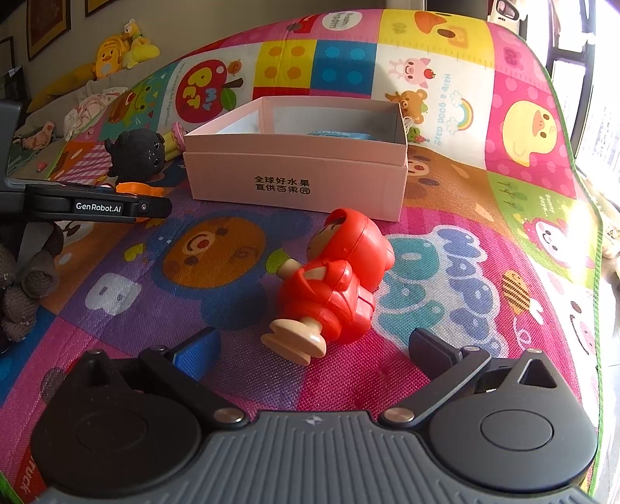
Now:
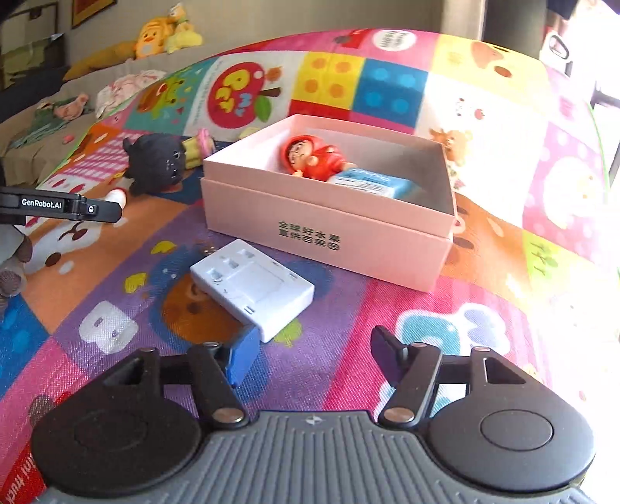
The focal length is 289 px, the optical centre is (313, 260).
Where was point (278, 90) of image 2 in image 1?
[240, 81]
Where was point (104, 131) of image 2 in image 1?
[78, 147]
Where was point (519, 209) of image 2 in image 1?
[481, 154]
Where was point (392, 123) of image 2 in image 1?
[349, 93]
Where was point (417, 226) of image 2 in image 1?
[379, 158]
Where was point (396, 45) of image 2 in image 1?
[344, 25]
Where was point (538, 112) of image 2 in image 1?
[485, 64]
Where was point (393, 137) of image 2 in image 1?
[351, 103]
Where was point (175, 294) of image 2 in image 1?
[173, 254]
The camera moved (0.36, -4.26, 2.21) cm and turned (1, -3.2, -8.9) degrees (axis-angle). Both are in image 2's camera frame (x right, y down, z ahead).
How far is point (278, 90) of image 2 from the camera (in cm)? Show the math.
Same point in image 1: (240, 81)
Lens distortion: too large to triangulate
Depth ≈ 41.3 cm
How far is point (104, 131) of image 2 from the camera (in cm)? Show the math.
Same point in image 1: (78, 147)
Lens distortion: too large to triangulate
Depth ≈ 50.0 cm
